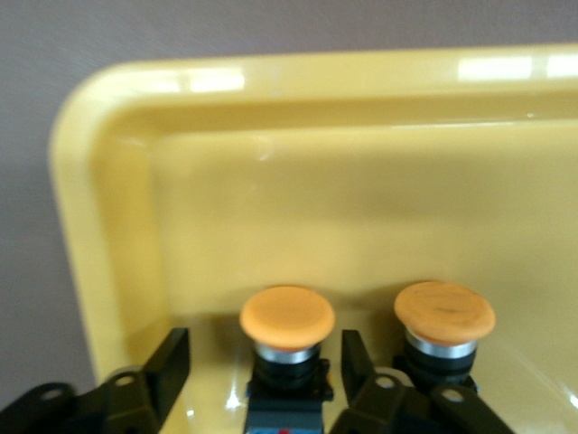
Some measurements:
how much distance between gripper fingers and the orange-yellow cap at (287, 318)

about 2.8 cm

